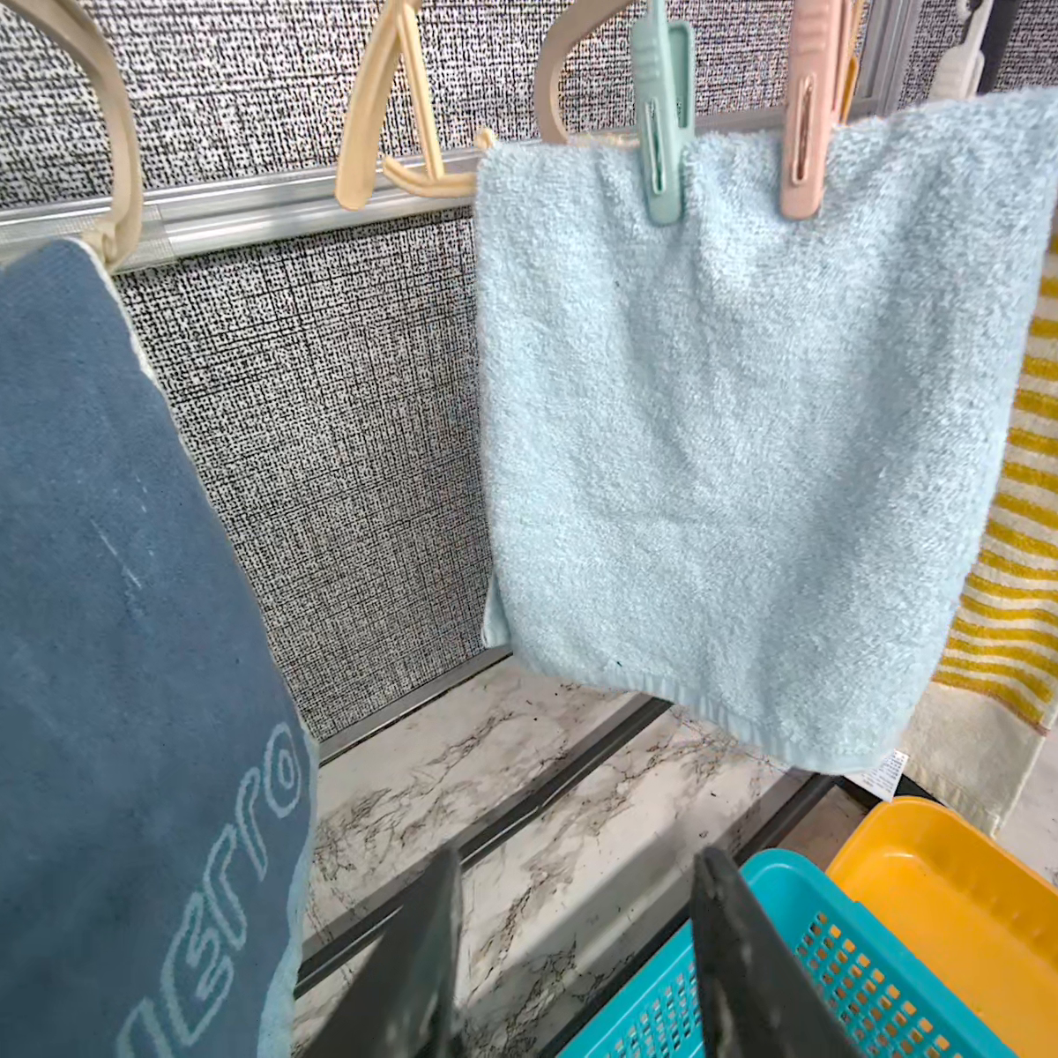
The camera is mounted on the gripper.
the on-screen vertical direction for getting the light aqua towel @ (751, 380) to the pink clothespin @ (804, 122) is up
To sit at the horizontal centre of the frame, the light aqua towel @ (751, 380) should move left.
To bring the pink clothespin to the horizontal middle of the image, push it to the left.
